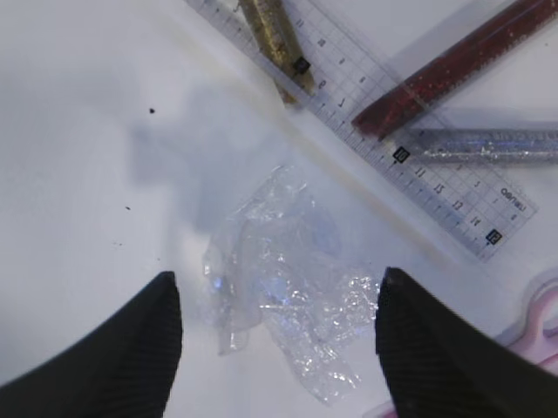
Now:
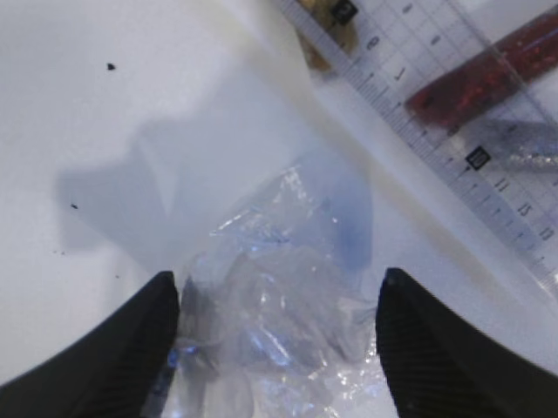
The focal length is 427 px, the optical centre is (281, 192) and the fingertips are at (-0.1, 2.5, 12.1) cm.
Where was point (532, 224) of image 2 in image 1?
[446, 198]
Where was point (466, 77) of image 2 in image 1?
[386, 102]
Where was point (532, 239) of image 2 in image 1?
[448, 209]
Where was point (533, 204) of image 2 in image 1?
[444, 184]
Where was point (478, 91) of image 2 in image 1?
[395, 110]
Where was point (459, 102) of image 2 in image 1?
[383, 118]
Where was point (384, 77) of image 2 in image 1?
[332, 105]
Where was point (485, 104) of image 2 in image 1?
[402, 119]
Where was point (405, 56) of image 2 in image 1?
[344, 91]
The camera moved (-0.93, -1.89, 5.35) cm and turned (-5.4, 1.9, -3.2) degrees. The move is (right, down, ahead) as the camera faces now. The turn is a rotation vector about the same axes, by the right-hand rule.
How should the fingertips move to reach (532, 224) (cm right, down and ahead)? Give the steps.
Match in image 1: (446, 198)
Lens distortion: small
Without the rotation = (446, 198) rotated by (5.4, -1.9, 3.2) degrees = (431, 167)
Disparity in x = 431 − 532 = -101 px
Pixels from centre = 431 − 281 = 150 px
Depth = (focal length × move right − pixels from centre × move ahead) / disparity = (427 × (-0.93) − 150 × 5.35) / (-101) = (-397.11 − 802.5) / (-101) = -1199.61 / (-101) = 11.9 cm
Right of the camera = (x − centre x) × depth / focal length = (532 − 281) × 11.9 / 427 = 7.0 cm
Down from the camera = (y − centre y) × depth / focal length = (224 − 192) × 11.9 / 427 = 0.9 cm
Offset = (right, down, depth) − fingertips = (7.0, 0.9, 11.9) − (-0.1, 2.5, 12.1) = (7.1, -1.6, -0.2) cm
Between the fingers? no
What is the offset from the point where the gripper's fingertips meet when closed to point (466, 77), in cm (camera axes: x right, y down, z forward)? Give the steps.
Match in image 1: (386, 102)
Lens distortion: small
Without the rotation = (386, 102) rotated by (5.4, -1.9, 3.2) degrees = (379, 66)
Disparity in x = 379 − 466 = -87 px
Pixels from centre = 379 − 281 = 98 px
Depth = (focal length × move right − pixels from centre × move ahead) / disparity = (427 × (-0.93) − 98 × 5.35) / (-87) = (-397.11 − 524.3) / (-87) = -921.41 / (-87) = 10.6 cm
Right of the camera = (x − centre x) × depth / focal length = (466 − 281) × 10.6 / 427 = 4.6 cm
Down from the camera = (y − centre y) × depth / focal length = (77 − 192) × 10.6 / 427 = -2.9 cm
Offset = (right, down, depth) − fingertips = (4.6, -2.9, 10.6) − (-0.1, 2.5, 12.1) = (4.7, -5.4, -1.5) cm
Between the fingers? no
